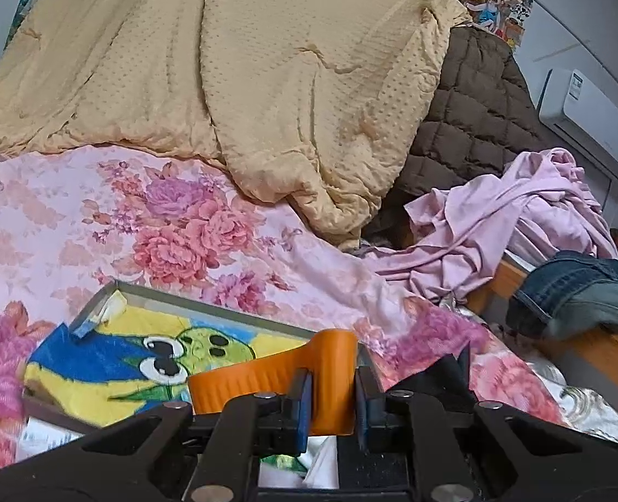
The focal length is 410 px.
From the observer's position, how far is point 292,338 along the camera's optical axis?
1.765ft

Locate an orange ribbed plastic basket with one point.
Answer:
(285, 380)

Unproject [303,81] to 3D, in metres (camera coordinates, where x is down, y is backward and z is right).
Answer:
(-0.465, -1.055, -0.019)

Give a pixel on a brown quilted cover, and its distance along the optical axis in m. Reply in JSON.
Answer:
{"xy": [471, 116], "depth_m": 0.884}

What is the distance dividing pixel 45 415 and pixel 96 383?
91 millimetres

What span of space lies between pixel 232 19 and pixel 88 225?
2.334ft

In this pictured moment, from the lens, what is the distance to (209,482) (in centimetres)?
6.1

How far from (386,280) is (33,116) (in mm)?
854

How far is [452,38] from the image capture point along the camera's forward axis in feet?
2.933

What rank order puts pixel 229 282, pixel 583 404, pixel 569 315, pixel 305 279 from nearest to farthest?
pixel 583 404
pixel 569 315
pixel 229 282
pixel 305 279

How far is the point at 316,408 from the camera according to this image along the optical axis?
0.415ft

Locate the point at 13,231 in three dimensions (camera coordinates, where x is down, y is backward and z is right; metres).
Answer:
(-0.038, -0.492, -0.438)

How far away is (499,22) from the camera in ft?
4.424

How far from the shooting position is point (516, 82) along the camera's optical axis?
1035mm

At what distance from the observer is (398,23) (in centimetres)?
102.2

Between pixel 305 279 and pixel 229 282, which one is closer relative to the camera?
pixel 229 282

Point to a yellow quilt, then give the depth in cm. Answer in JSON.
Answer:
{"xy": [230, 56], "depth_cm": 97.3}

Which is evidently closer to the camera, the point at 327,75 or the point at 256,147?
the point at 256,147

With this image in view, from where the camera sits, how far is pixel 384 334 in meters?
0.602

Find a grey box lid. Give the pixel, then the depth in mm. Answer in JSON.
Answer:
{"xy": [126, 357], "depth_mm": 414}

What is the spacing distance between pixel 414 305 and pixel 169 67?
799 millimetres
